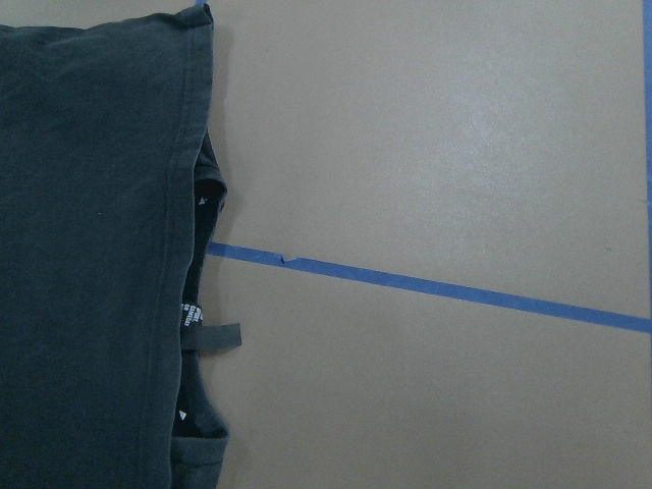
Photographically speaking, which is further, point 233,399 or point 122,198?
point 122,198

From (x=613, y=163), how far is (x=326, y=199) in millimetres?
226

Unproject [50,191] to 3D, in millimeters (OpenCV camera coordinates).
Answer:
(-214, -40, 363)

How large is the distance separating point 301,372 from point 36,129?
28.8 cm

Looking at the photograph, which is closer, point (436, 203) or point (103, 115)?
point (436, 203)

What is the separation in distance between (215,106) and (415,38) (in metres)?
0.184

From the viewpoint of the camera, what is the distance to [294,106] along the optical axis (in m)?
0.393

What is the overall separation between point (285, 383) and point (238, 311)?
6.1 centimetres

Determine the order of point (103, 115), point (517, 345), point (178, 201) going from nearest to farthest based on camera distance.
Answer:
point (517, 345) → point (178, 201) → point (103, 115)

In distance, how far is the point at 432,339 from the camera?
0.326 meters

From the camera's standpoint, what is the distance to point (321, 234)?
0.353 metres

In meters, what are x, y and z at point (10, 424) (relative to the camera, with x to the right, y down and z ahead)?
(-0.209, 0.120, 0.309)

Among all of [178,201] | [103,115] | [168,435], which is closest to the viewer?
[168,435]

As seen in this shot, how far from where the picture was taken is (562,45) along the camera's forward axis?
407mm

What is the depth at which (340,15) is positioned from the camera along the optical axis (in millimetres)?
425

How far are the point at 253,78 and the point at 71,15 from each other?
194mm

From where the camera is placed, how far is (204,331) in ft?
1.070

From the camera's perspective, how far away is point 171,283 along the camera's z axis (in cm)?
33.5

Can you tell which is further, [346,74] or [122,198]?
[346,74]

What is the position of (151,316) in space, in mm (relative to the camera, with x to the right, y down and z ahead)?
(-123, 51, 329)

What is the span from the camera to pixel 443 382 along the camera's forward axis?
31.6 cm

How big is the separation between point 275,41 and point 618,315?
1.150 feet

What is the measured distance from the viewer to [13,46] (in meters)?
0.399
